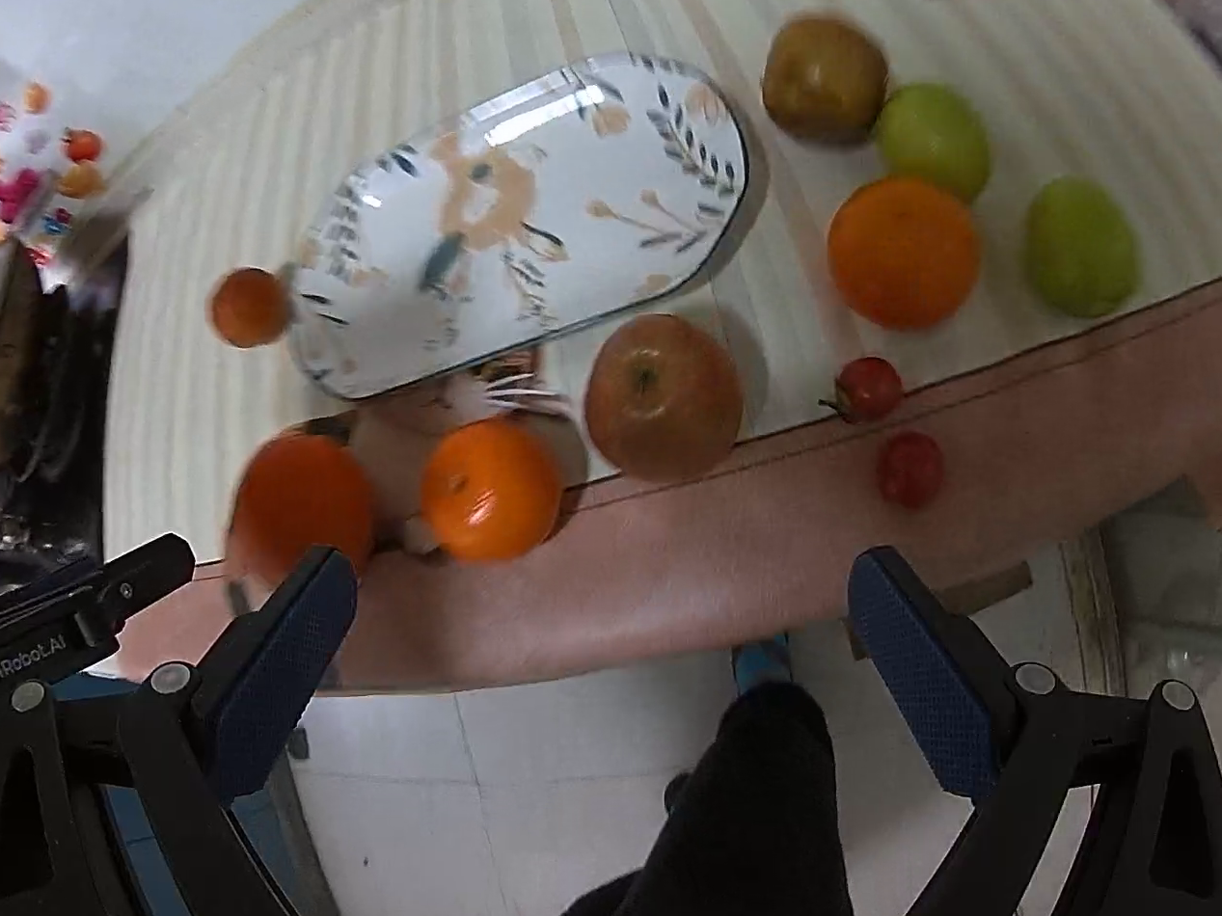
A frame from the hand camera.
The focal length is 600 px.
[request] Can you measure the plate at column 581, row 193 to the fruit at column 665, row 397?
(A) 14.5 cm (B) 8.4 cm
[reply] A
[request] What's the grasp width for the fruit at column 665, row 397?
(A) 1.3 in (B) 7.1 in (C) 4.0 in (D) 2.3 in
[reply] D
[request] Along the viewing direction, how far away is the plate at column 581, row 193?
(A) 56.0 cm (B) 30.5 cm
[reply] B
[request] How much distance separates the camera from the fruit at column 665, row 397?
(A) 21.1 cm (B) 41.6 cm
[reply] A
